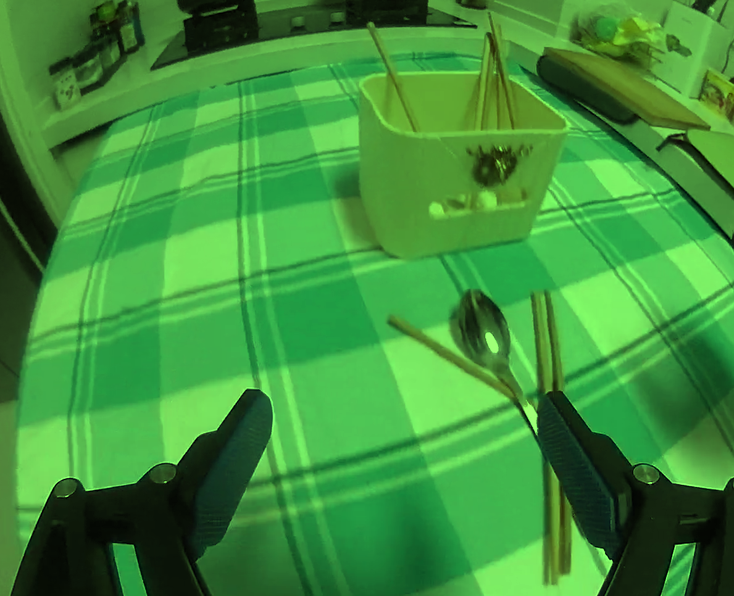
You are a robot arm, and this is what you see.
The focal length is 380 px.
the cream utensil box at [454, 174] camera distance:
26 cm
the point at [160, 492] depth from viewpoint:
7 cm
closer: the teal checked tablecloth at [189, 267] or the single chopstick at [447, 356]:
the single chopstick
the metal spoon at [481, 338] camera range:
26 cm
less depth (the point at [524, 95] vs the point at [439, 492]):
the point at [439, 492]
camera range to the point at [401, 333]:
29 cm
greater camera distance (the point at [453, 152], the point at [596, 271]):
the point at [596, 271]
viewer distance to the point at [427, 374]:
27 cm
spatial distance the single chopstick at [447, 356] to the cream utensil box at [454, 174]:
13 cm
